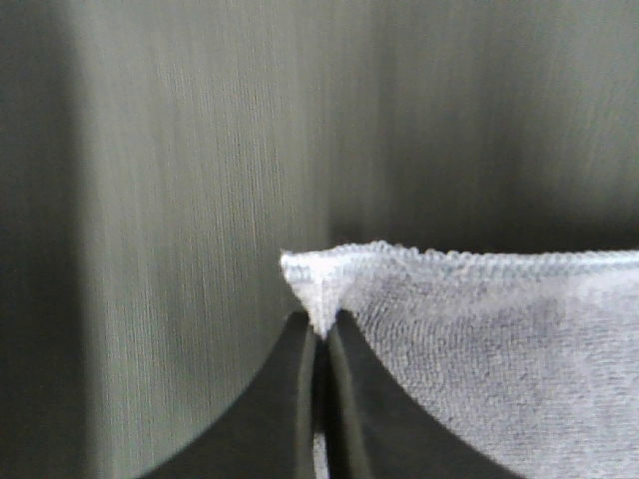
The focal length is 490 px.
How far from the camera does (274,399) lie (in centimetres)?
7.9

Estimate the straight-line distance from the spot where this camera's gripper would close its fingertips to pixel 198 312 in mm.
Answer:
66

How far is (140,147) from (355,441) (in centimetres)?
13.6

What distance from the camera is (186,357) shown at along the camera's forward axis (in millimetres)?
172

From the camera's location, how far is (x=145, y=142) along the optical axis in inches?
6.81

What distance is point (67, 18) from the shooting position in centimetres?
18.1

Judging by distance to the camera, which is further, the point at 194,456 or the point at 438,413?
the point at 438,413

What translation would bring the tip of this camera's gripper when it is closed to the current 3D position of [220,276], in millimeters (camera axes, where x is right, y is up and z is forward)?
(-34, 11, 50)

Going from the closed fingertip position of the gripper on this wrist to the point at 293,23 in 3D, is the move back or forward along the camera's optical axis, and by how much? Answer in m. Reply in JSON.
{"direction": "forward", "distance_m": 0.048}

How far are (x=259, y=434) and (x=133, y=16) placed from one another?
0.520 ft

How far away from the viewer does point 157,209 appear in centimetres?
17.3

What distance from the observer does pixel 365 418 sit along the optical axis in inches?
2.88

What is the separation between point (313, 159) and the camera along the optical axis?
6.62 inches

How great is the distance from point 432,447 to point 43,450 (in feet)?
0.55

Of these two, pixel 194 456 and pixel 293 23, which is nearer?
pixel 194 456

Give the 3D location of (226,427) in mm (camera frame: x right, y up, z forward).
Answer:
(-13, -30, 71)

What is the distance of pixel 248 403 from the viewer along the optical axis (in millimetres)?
78

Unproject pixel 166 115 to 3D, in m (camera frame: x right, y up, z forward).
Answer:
(-0.053, 0.036, 0.172)

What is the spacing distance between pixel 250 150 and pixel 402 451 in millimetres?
123

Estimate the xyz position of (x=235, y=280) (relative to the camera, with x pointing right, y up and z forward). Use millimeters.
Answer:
(-29, -22, 171)

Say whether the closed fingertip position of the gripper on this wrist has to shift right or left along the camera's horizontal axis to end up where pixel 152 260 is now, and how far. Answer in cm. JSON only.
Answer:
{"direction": "left", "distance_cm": 5.8}

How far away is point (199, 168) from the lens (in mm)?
171

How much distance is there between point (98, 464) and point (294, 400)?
0.14 metres

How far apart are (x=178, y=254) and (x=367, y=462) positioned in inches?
4.93
